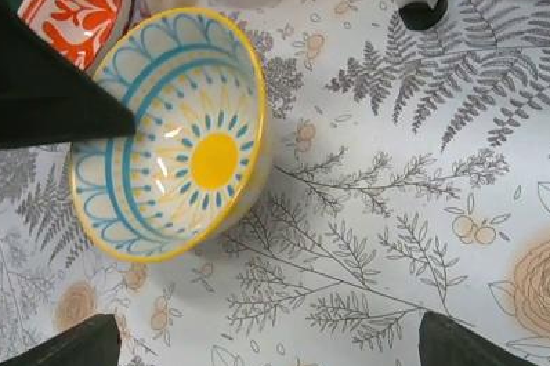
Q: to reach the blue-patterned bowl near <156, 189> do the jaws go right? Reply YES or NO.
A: NO
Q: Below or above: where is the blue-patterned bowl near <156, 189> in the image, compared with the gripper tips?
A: The blue-patterned bowl near <156, 189> appears above the gripper tips in the image.
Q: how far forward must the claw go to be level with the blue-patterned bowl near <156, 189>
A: 5 inches from the fingertips.
